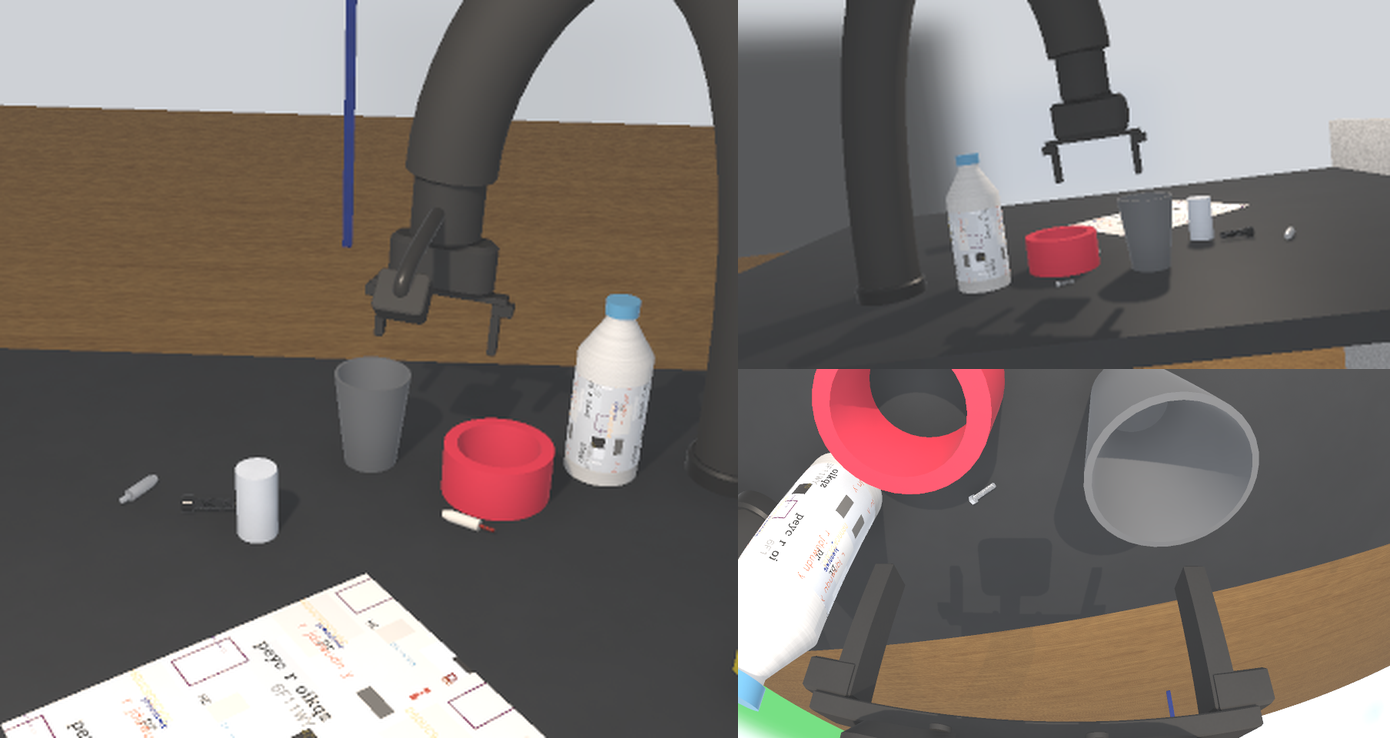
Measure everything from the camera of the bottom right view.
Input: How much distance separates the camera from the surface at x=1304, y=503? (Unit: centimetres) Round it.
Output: I'd estimate 24 cm.
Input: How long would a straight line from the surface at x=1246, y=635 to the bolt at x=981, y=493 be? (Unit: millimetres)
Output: Around 2082 mm.
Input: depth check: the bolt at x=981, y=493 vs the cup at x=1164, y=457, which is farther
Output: That would be the bolt.
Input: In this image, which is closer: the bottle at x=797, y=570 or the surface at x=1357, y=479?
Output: The bottle at x=797, y=570 is the nearer one.
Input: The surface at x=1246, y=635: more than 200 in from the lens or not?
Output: No
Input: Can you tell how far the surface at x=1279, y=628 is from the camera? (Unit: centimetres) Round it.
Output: 183 cm.
